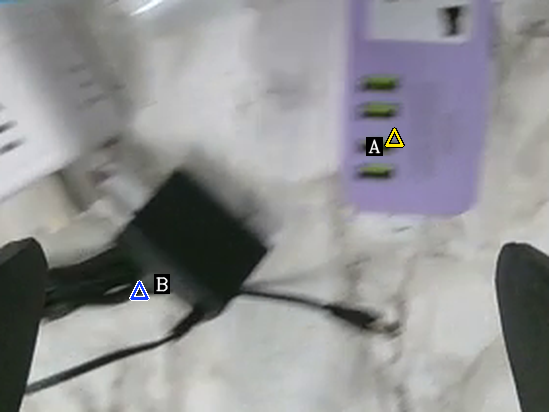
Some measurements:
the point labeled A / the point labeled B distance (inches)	5.0
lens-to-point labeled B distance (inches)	12.6
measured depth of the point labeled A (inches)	10.4
